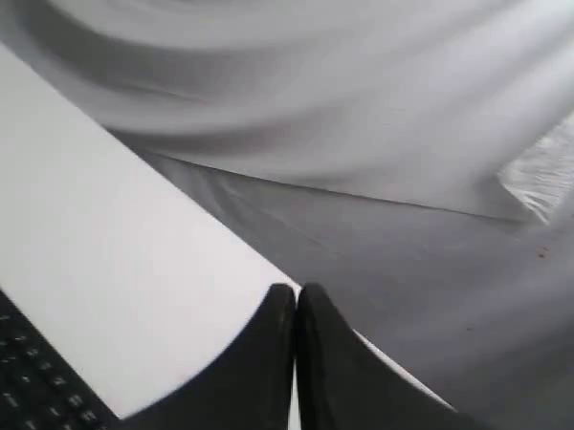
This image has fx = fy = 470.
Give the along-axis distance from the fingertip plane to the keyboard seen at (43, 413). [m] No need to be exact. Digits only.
0.19
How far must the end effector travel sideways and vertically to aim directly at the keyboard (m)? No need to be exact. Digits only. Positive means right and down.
[-0.19, +0.20]
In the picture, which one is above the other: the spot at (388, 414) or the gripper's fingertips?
the gripper's fingertips
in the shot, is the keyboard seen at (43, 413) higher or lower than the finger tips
lower
